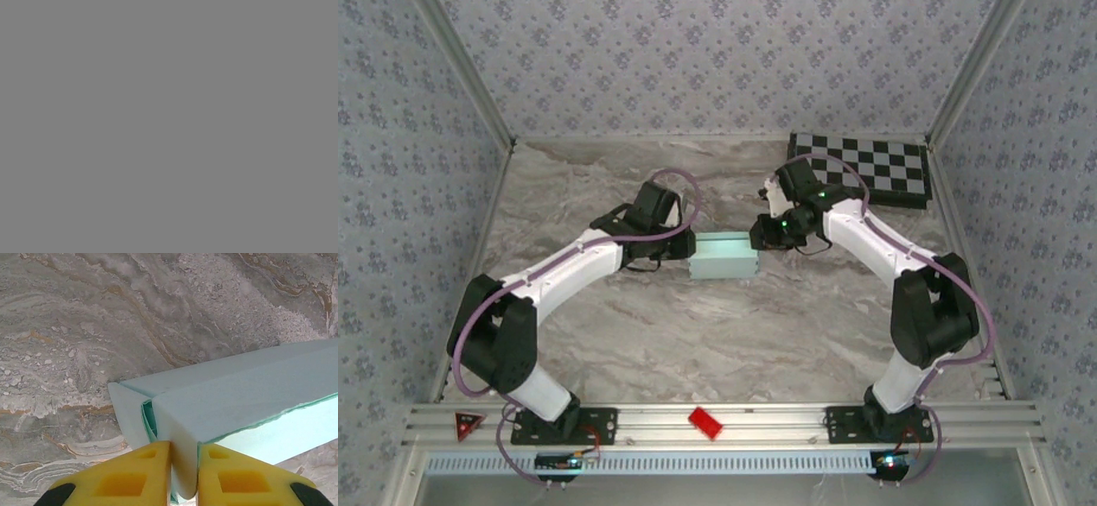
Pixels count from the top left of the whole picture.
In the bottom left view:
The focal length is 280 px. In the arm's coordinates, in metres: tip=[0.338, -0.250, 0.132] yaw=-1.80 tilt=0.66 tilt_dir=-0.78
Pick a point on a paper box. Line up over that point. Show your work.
Paper box: pixel (259, 395)
Going straight down, the gripper lands at: (181, 456)
Offset right in the picture: about 0.030 m
Offset up in the picture: about 0.019 m
Picture right, in the arm's axes = (cos(yaw), sin(yaw)) = (cos(-1.80), sin(-1.80)) = (-0.227, -0.974)
Picture up, in the arm's axes = (-sin(yaw), cos(yaw)) = (0.974, -0.227)
Move = offset right * picture right + offset up * picture up = 0.030 * (-0.227, -0.974) + 0.019 * (0.974, -0.227) = (0.012, -0.034) m
Target = tip + move = (0.338, -0.250) + (0.012, -0.034) = (0.350, -0.284) m
Distance to move = sqrt(0.012^2 + (-0.034)^2) = 0.036 m
Lined up already (within 0.02 m)? 0.036 >= 0.02, so no
